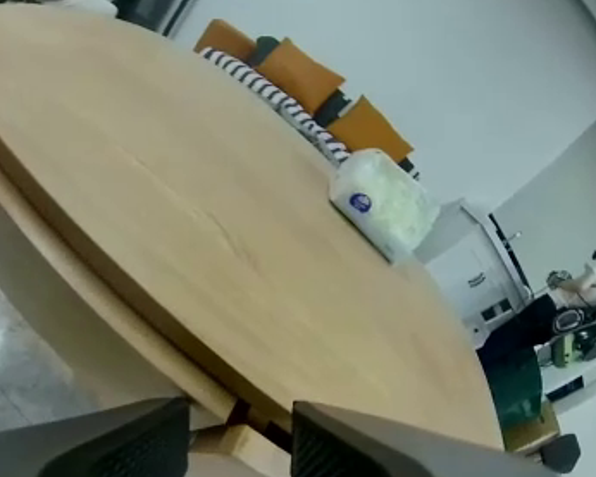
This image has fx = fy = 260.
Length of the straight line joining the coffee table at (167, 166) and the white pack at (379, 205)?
Around 246 millimetres, point to point.

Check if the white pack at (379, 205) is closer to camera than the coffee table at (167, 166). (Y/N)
N.

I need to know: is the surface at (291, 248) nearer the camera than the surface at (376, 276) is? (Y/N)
Y.

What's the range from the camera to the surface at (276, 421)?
The depth is 97 millimetres.

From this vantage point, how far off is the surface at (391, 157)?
That's 1754 millimetres.

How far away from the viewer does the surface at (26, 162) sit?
I'd say 75 millimetres.

